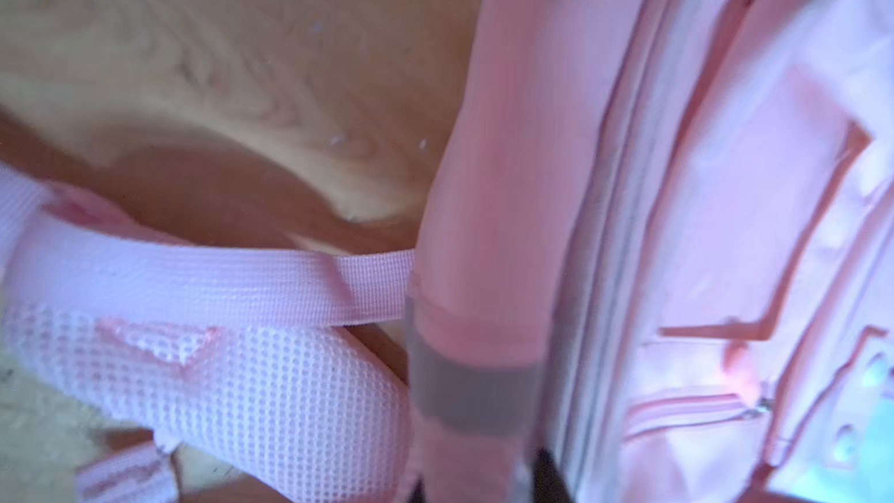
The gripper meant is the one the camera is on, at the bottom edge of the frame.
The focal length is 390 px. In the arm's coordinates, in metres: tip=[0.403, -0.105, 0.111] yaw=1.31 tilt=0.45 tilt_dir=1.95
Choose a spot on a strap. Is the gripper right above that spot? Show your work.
Strap: pixel (213, 288)
Where the gripper would land: (410, 329)
Gap right in the image: about -0.069 m
Gap up in the image: about 0.030 m
Image right, in the arm's axes = (cos(yaw), sin(yaw)) = (cos(1.31), sin(1.31)) = (0.258, 0.966)
Image up, in the arm's axes = (-sin(yaw), cos(yaw)) = (-0.966, 0.258)
Move = gap right * image right + gap up * image up = -0.069 * (0.258, 0.966) + 0.030 * (-0.966, 0.258) = (-0.047, -0.059) m
Goal = tip + move = (0.403, -0.105) + (-0.047, -0.059) = (0.356, -0.164) m
Length of the move = sqrt((-0.047)^2 + (-0.059)^2) = 0.075 m
Lined up (within 0.02 m)? 0.075 >= 0.02, so no
